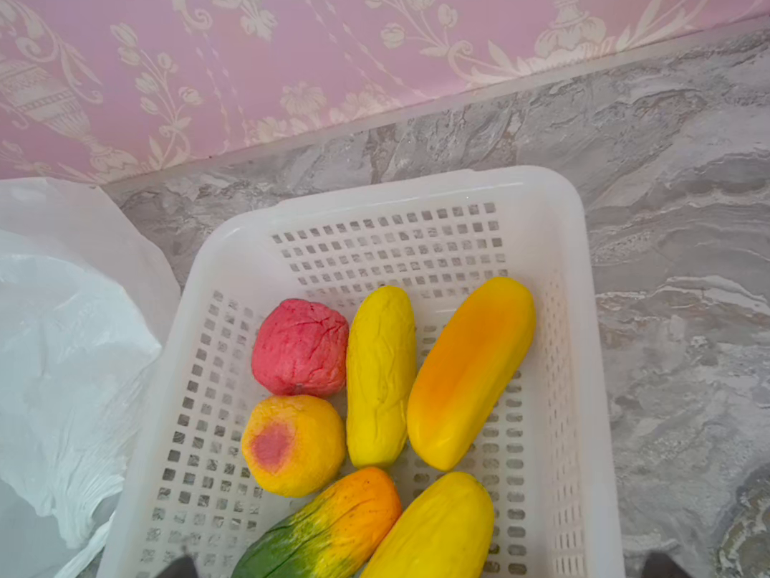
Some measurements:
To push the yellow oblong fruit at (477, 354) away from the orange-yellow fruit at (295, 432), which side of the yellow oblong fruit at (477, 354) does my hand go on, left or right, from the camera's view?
left
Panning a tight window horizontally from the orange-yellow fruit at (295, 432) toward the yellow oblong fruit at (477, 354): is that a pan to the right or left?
right
